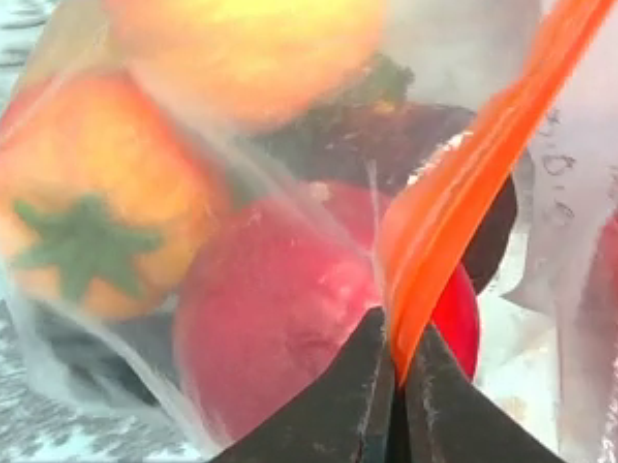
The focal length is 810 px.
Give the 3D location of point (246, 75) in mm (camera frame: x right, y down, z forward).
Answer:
(-16, -40, 214)

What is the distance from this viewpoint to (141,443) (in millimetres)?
425

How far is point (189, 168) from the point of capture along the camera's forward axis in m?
0.219

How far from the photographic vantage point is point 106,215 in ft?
0.757

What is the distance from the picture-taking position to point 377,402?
0.098 metres

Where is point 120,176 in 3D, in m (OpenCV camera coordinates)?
(-0.050, -0.015, 0.225)

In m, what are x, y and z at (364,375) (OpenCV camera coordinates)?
(0.008, 0.019, 0.108)

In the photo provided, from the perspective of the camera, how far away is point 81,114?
0.228 metres

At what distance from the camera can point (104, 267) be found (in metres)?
0.237

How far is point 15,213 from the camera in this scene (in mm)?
238

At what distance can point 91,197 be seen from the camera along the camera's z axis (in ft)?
0.754

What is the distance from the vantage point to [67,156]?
230 millimetres
